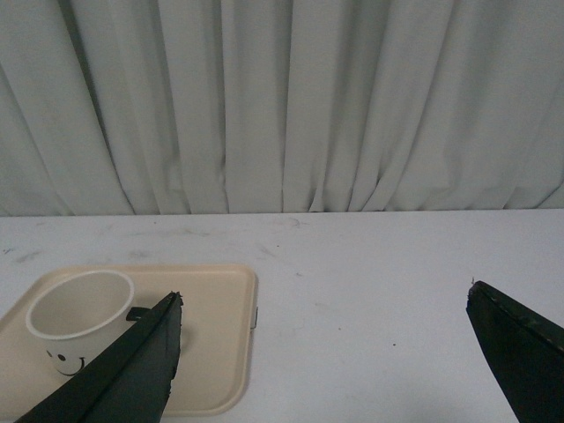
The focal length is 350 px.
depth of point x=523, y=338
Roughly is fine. 8 cm
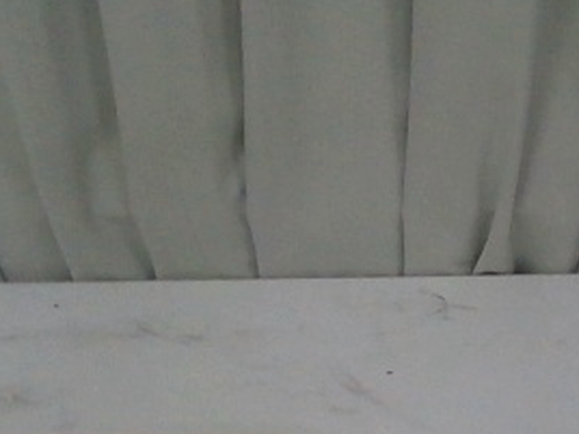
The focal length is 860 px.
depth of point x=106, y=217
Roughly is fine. 57 cm
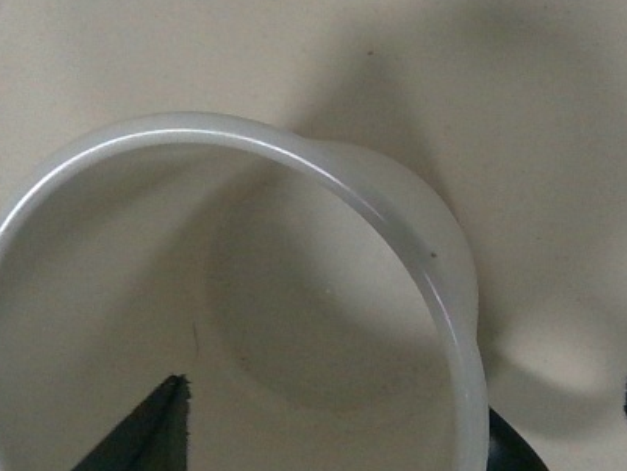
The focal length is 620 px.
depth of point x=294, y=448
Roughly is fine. 17 cm
